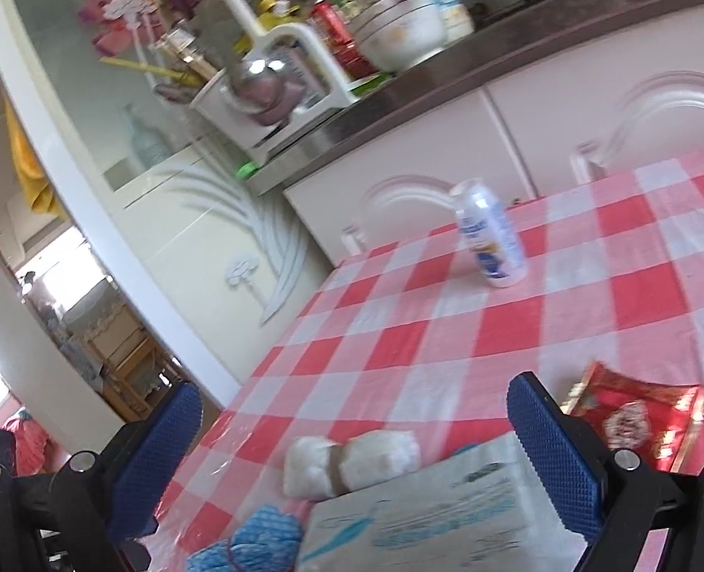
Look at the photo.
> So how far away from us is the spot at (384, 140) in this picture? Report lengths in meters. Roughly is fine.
The camera is 0.50 m from the spot at (384, 140).
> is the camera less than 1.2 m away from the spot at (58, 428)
No.
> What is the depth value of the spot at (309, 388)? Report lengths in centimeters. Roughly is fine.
Its depth is about 38 cm.
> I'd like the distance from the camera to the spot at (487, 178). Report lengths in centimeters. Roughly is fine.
Close to 46 cm.
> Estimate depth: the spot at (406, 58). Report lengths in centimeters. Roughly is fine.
42 cm or so.
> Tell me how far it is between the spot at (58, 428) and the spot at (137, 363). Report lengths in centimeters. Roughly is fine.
The distance is about 74 cm.
